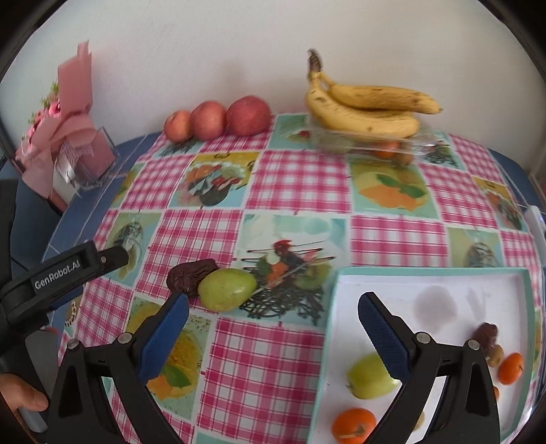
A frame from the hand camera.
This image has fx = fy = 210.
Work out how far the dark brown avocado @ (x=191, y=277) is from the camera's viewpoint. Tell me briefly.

17.9 centimeters from the camera.

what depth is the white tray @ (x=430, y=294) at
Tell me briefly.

15.4 centimeters.

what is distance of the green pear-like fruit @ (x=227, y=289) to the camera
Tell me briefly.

Depth: 16.2 centimeters.

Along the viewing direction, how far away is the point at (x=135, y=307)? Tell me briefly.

About 19.5 centimeters.

